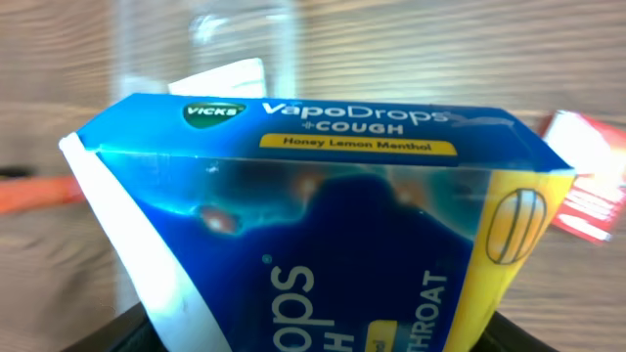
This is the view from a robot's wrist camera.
Query: How far is it from the fingertips to the red packet @ (588, 142)?
Result: 27.4 cm
